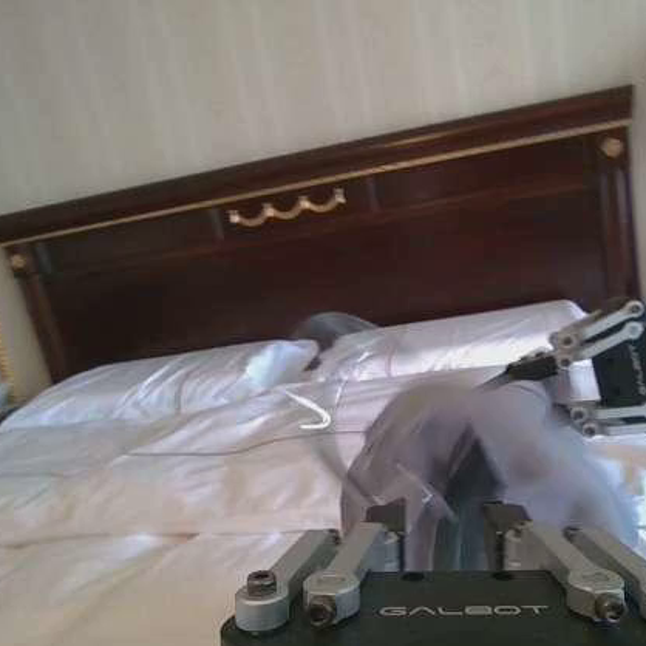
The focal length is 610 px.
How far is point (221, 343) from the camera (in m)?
1.960
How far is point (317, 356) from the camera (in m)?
1.866
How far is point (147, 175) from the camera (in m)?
1.873
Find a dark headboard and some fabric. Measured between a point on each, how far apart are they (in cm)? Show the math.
Dark headboard: at (496, 209), depth ≈ 169.2 cm
Fabric: at (147, 390), depth ≈ 162.8 cm
Difference across the image ≈ 107.0 cm
Depth difference = 169.2 - 162.8 = 6.4 cm
Total distance = √(difference across the image² + depth difference²) = √(107.0² + 6.4²) = 107.2 cm
